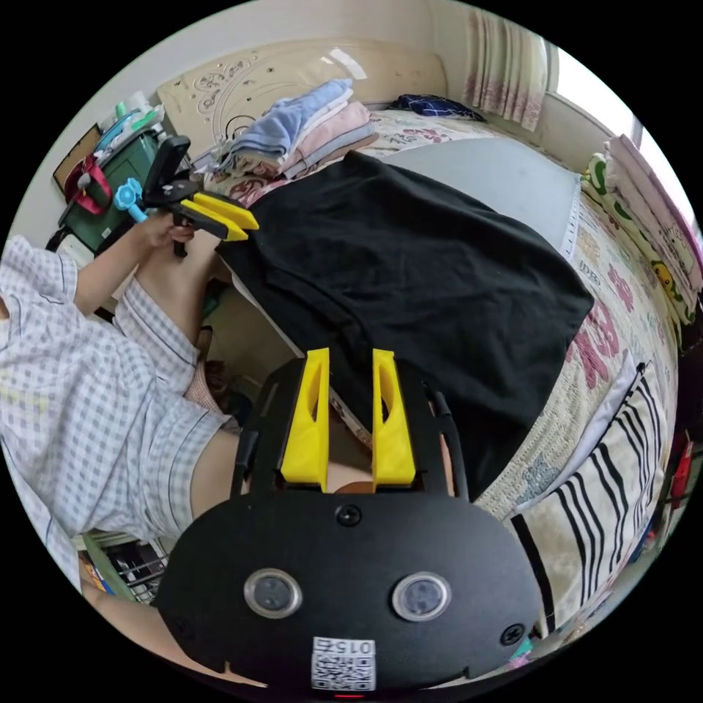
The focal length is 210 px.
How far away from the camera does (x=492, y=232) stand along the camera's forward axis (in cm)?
23.8

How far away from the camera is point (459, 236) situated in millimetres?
259

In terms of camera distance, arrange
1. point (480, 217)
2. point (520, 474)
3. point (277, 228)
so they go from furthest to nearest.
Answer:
point (277, 228) → point (480, 217) → point (520, 474)

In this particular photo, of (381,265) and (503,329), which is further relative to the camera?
(381,265)

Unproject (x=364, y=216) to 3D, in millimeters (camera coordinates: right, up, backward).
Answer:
(23, 232, -295)

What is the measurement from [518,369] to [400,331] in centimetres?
15.1

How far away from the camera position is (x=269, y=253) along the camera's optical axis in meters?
0.286

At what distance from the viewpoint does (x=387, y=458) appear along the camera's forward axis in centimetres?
6.4

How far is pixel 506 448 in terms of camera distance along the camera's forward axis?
185 millimetres

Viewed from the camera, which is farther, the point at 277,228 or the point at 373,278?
the point at 277,228

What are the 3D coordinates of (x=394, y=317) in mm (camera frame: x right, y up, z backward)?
(51, 48, -236)

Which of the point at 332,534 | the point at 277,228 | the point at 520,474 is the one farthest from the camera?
the point at 277,228

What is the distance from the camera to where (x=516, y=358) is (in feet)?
0.656

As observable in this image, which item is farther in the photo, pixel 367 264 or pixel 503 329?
pixel 367 264

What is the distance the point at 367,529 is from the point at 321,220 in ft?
1.267

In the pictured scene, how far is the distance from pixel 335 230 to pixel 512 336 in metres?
0.297

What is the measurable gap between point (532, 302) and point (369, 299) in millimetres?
239

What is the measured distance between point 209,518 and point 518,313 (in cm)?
33.3

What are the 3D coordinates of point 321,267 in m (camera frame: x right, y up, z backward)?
(-0.041, 0.126, -0.272)

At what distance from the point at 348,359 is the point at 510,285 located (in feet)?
0.826

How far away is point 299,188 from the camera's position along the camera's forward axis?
1.145 ft

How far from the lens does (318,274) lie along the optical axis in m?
0.269

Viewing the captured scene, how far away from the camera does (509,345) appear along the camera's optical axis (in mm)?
206
